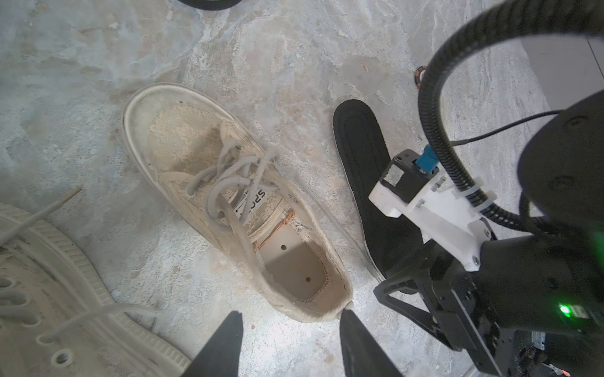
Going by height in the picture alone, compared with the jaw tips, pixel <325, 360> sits lower.
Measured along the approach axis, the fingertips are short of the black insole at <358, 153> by 19.4 cm.
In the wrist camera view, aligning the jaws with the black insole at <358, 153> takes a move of 8.1 cm right and 1.6 cm up.
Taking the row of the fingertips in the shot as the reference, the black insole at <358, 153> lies above it.
